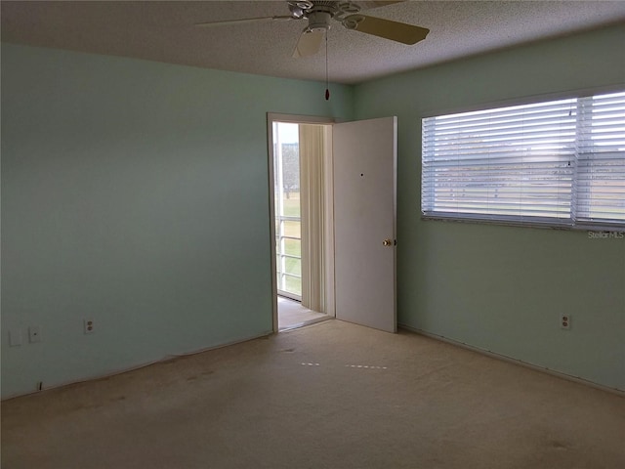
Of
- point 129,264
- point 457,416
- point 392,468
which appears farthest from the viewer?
point 129,264

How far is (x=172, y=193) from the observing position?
152 inches

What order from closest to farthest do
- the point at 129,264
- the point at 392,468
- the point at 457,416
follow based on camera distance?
the point at 392,468, the point at 457,416, the point at 129,264

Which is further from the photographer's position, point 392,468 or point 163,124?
point 163,124

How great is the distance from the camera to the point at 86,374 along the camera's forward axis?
3.54m

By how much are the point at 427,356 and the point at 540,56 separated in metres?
2.43

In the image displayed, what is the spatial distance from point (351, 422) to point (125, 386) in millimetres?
1666

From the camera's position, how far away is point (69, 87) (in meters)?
3.33

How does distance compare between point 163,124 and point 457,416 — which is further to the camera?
point 163,124

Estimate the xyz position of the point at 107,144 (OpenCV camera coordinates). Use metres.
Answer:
(-1.50, -0.66, 3.52)

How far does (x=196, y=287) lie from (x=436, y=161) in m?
2.34

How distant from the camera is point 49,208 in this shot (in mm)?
3309

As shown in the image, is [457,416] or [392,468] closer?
[392,468]

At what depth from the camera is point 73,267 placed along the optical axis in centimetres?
343

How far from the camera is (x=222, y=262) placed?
4.18m

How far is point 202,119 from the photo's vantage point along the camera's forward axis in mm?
3963

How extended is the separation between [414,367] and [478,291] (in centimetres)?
86

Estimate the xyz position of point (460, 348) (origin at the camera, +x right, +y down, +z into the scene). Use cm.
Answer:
(127, 98, 412)

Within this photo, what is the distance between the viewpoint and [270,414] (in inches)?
118

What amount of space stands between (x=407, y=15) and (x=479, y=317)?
2482 millimetres

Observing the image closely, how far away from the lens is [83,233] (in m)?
3.46

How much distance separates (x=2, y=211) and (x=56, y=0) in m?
1.47

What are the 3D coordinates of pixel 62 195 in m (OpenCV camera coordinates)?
(-1.75, -0.27, 3.35)
